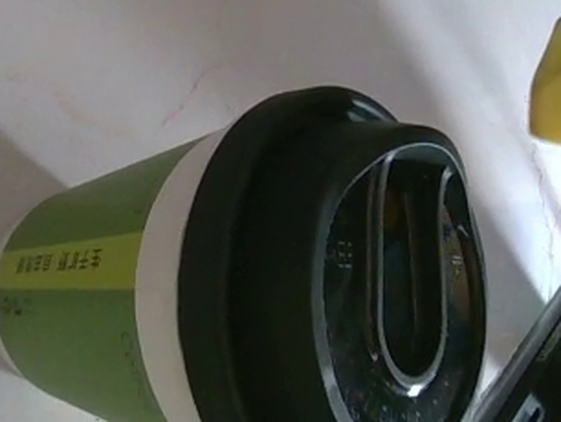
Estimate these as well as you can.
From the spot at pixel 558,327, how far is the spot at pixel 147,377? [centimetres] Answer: 41.3 cm
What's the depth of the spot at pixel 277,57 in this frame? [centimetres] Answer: 31.9 cm
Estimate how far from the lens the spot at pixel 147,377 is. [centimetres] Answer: 13.9 cm
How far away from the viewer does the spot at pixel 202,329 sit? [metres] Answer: 0.127 m
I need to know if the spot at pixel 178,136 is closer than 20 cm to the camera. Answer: no
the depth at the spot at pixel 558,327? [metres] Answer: 0.496 m
